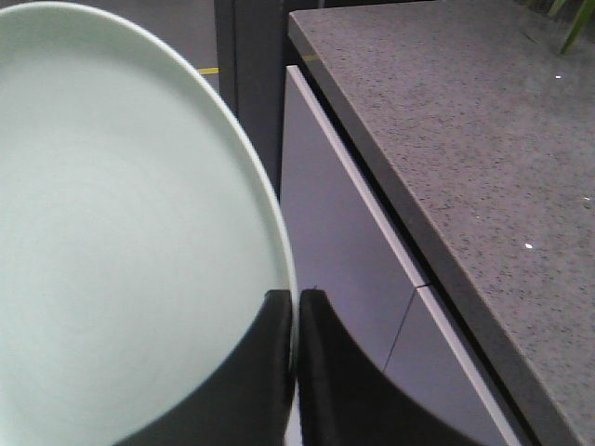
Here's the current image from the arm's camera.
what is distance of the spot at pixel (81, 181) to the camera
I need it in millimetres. 161 millimeters
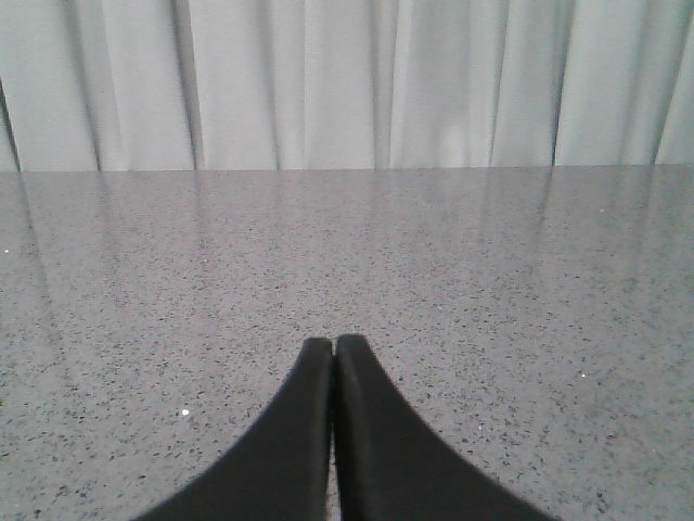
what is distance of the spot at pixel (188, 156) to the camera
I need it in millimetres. 745 millimeters
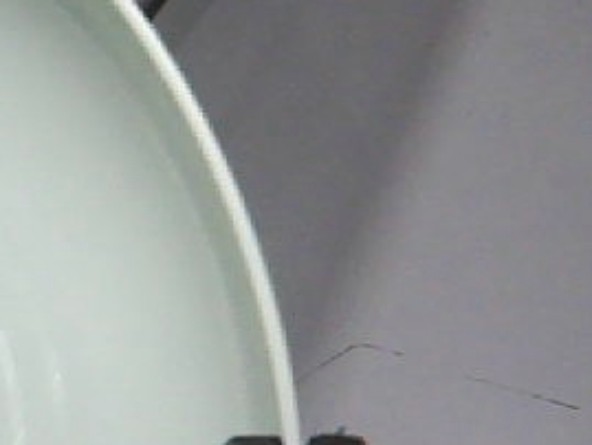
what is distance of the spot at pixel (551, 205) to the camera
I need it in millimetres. 1732 millimeters
